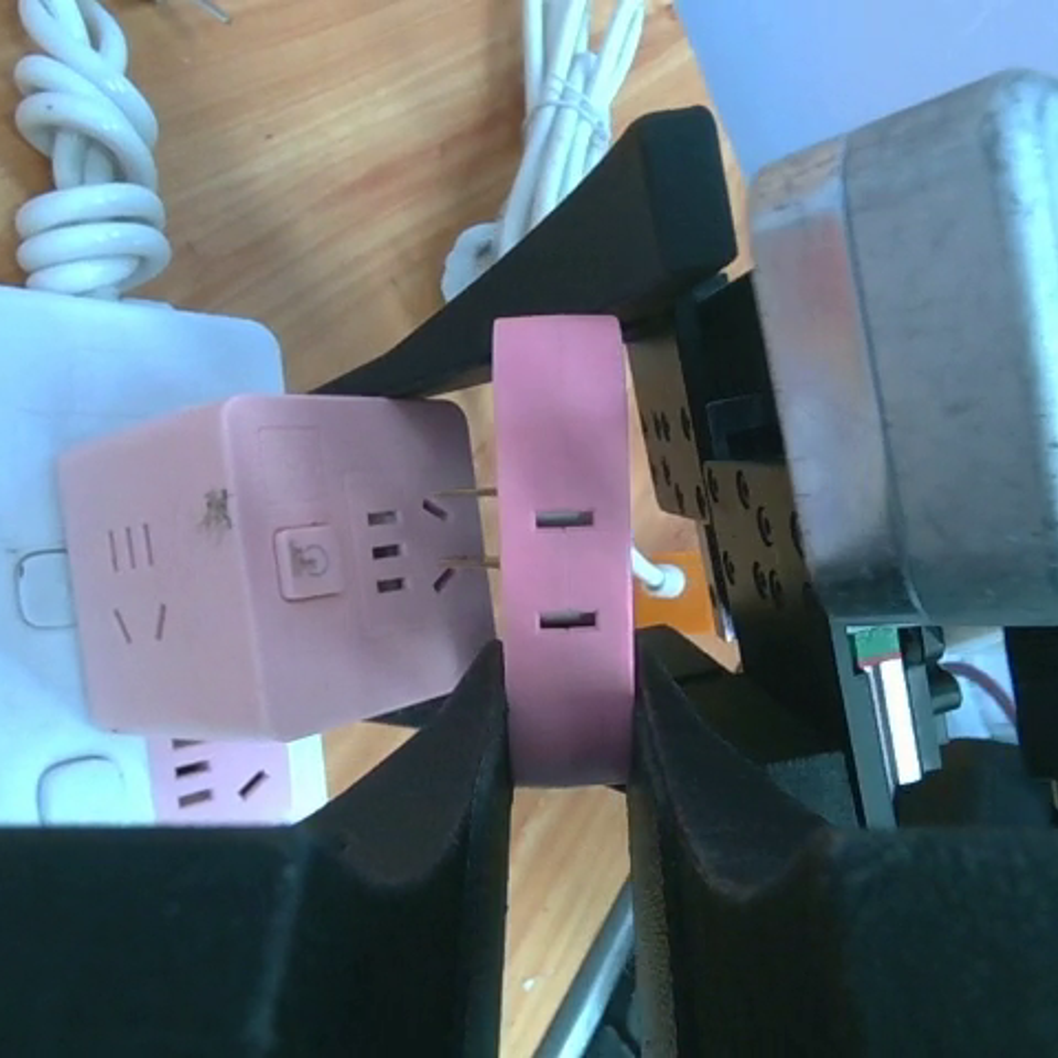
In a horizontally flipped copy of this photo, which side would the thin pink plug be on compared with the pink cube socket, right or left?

left

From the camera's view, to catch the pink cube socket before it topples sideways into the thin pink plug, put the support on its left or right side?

right

